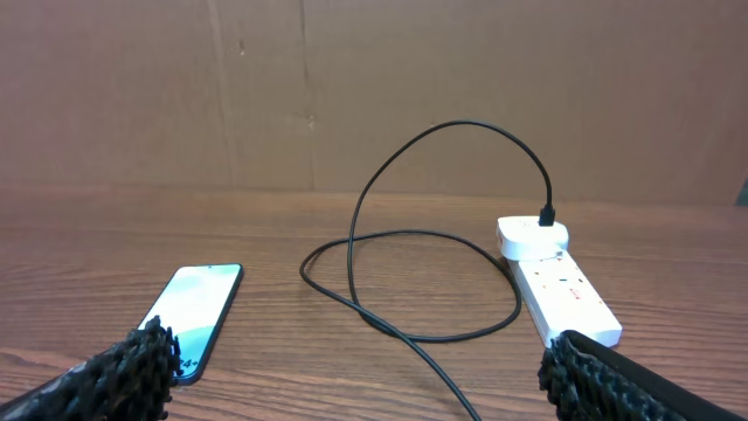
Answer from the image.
Relative to my fingertips, how far to the side is the phone?
Options: 18cm to the right | 18cm to the left
18cm to the left
Compute the depth of the phone in camera coordinates.
Options: 8cm | 4cm | 17cm | 38cm
38cm
